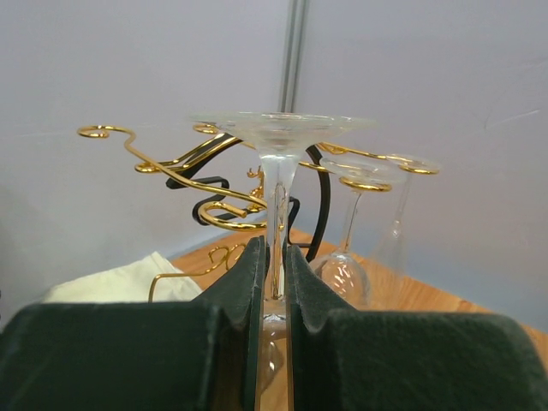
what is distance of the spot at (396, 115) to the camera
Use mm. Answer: The spot at (396, 115) sits about 648 millimetres away.
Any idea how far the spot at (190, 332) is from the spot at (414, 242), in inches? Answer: Roughly 28.1 inches in a straight line.
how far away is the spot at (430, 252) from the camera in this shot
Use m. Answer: It's about 0.669 metres away.
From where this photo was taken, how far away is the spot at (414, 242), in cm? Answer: About 68.4 centimetres.
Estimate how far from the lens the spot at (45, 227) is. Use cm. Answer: Around 45.6 centimetres.
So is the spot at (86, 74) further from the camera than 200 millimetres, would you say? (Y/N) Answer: Y
